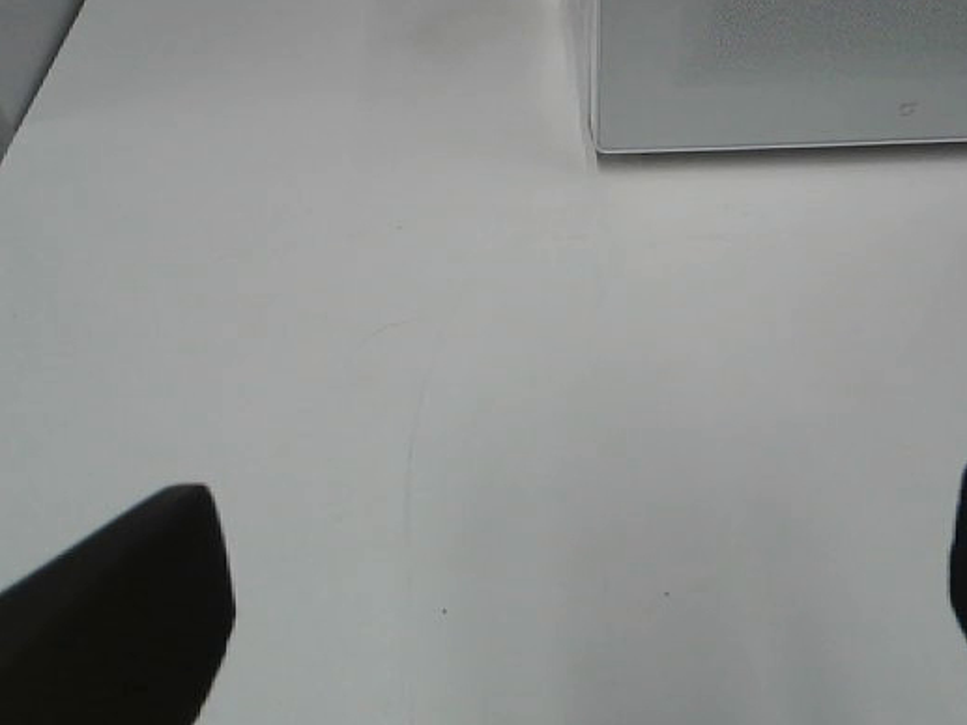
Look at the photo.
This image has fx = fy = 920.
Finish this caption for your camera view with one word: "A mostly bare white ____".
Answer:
Surface
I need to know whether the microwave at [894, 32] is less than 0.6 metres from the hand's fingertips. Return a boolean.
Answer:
True
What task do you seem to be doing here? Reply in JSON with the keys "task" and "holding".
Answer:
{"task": "unclear", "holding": null}
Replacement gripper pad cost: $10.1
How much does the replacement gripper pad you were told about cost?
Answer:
$10.1
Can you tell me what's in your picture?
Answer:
My dark gripper fingers are at the edges of the view over a mostly bare, lightly marked white surface, with part of a grey, boxy object with a dotted panel at the top right.
